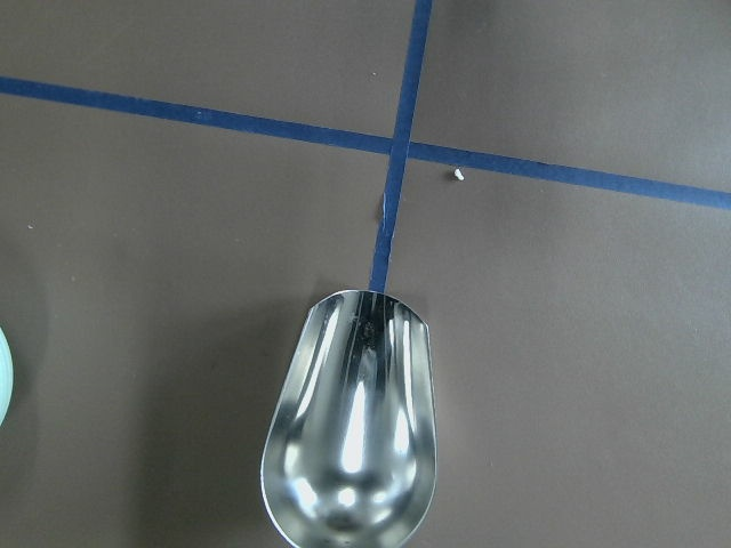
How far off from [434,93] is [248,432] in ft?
0.78

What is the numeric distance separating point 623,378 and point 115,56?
369mm

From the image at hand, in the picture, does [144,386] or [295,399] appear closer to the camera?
[295,399]

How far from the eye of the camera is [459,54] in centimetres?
32.1

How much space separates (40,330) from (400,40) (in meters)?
0.28

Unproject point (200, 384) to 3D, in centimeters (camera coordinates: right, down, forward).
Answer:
(-10.3, 6.9, 32.7)

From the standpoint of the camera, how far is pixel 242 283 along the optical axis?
0.33m

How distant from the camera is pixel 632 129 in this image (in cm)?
32.4

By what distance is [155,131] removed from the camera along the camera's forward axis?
32.0 centimetres

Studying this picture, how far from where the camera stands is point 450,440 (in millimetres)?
331

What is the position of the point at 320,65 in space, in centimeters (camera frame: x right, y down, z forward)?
(-2.8, -12.5, 31.9)

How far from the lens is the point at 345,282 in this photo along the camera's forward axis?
325 mm

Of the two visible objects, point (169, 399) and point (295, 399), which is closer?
point (295, 399)

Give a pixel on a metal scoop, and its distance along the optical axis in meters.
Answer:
(351, 428), 0.303 meters

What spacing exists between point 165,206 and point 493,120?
0.21 m

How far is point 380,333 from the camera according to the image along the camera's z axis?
313mm

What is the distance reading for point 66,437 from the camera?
12.87 inches
